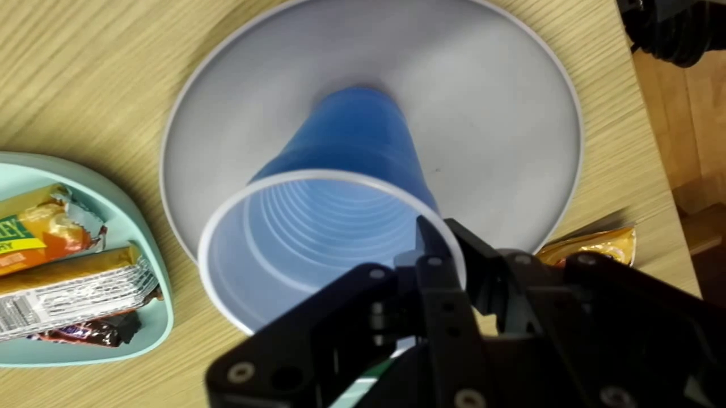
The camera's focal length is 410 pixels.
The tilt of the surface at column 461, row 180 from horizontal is 1 degree.
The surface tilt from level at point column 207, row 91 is 21 degrees.
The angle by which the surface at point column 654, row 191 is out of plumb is 90 degrees.
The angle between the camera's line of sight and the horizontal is 51 degrees.
